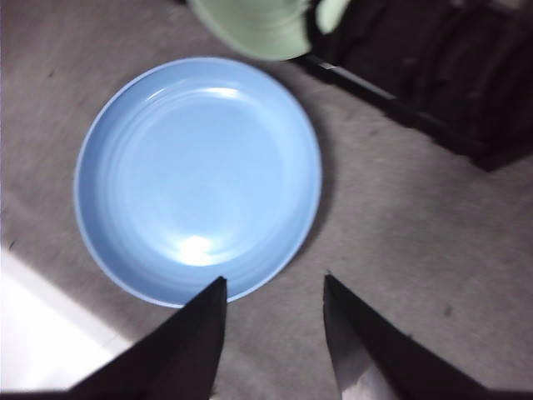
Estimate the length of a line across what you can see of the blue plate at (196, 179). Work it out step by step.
True span ≈ 20.2 cm
Edges: (73, 195), (321, 167)
Span in the image = √((321 - 73)² + (195 - 167)²) = 250 px
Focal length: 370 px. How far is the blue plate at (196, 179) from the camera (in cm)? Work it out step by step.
Distance from the camera = focal length · true span / span in the image = 370 · 20.2 / 250 = 29.9 cm
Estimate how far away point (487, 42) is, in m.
0.299
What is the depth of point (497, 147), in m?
0.271
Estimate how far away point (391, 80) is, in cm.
30.7
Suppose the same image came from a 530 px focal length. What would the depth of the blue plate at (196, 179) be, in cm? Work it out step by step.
Distance from the camera = focal length · true span / span in the image = 530 · 20.2 / 250 = 42.8 cm
